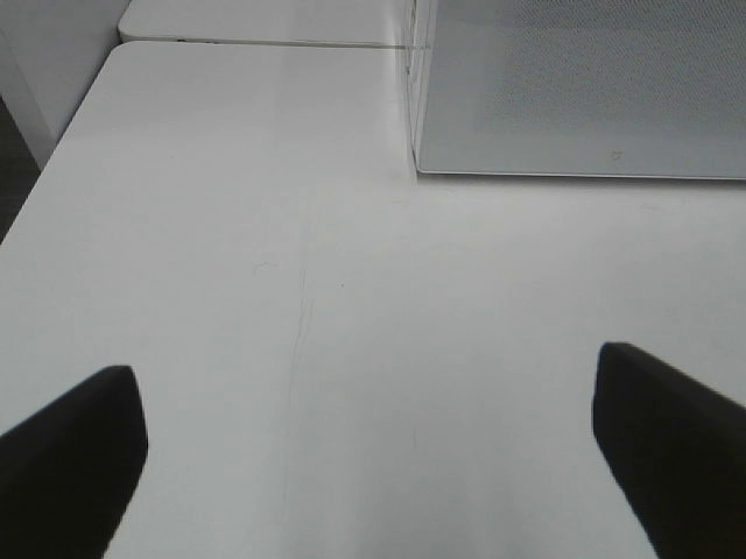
Centering the tool tip on the microwave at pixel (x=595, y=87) calls for a sideways translation of 7.2 inches to the right.
To be level with the microwave, the gripper must still advance 14.8 inches.
To face the microwave head-on, the arm should shift in its camera frame up.
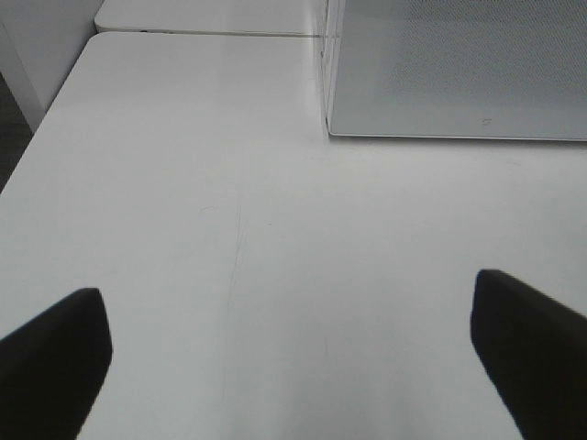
Centering the tool tip on the microwave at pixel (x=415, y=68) calls for a sideways translation of 5.1 inches to the right.
To be level with the microwave, the gripper must still advance 14.6 inches.
To face the microwave head-on, the arm should shift in its camera frame up.
